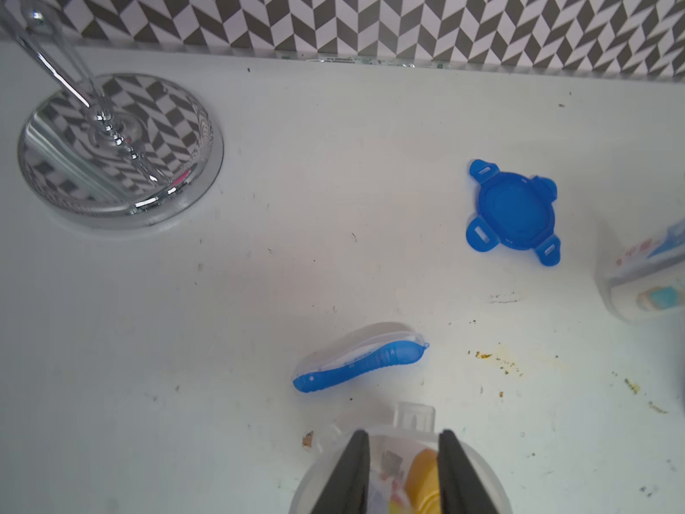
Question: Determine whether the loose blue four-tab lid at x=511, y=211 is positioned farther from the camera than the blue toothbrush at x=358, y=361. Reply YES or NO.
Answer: YES

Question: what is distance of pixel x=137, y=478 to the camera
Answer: 21 centimeters

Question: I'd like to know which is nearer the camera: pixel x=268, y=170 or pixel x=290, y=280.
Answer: pixel x=290, y=280

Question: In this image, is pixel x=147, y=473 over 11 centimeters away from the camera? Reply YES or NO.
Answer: YES

